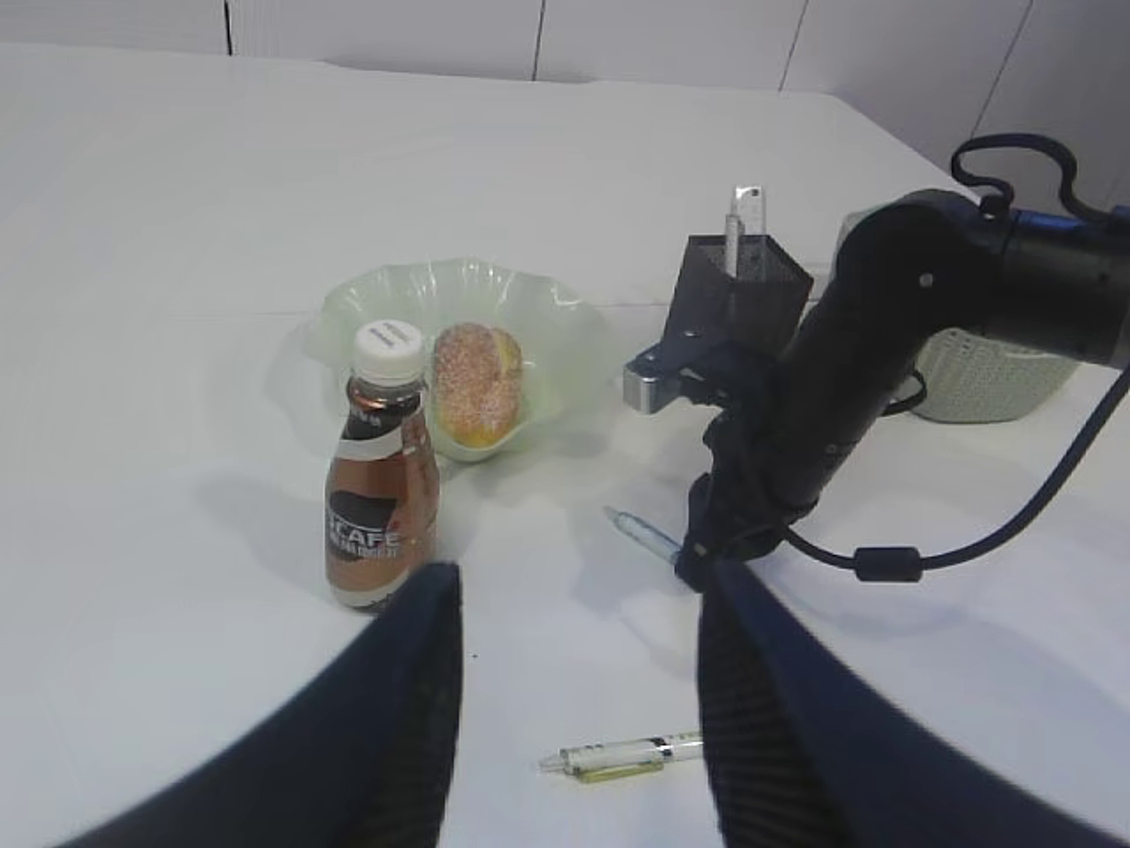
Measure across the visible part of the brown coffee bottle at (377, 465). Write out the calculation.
Real span ≈ 5.0 cm
Edges: (331, 465), (435, 465)
Apparent span = 435 − 331 = 104 px
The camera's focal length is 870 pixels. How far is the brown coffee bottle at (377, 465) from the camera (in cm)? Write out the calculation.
Depth = focal length × real span / apparent span = 870 × 5.0 / 104 = 41.8 cm
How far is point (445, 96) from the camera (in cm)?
113.3
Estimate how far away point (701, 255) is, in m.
0.64
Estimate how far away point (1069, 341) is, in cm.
36.5
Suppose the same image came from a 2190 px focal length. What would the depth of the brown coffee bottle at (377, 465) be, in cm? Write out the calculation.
Depth = focal length × real span / apparent span = 2190 × 5.0 / 104 = 105.3 cm
